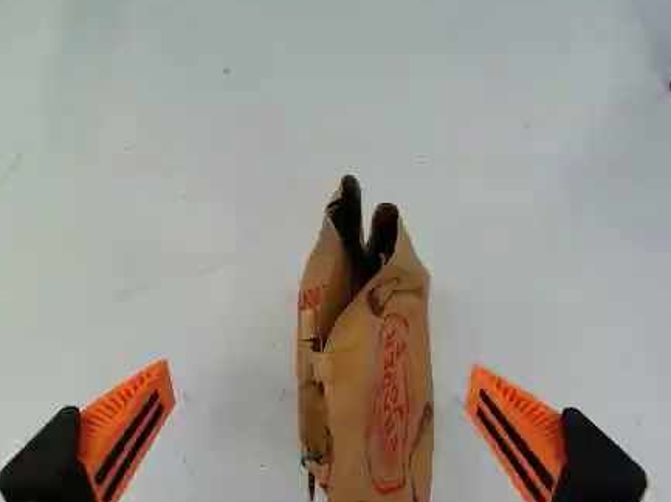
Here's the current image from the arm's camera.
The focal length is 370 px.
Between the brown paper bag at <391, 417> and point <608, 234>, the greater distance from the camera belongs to point <608, 234>.
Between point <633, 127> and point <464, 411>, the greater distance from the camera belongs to point <633, 127>.
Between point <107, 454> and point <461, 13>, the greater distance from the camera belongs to point <461, 13>.
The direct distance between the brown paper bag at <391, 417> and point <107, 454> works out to 0.291 m.
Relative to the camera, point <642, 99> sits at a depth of 0.631 m.
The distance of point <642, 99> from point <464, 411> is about 0.573 m.
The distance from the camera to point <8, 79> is 0.621 m.
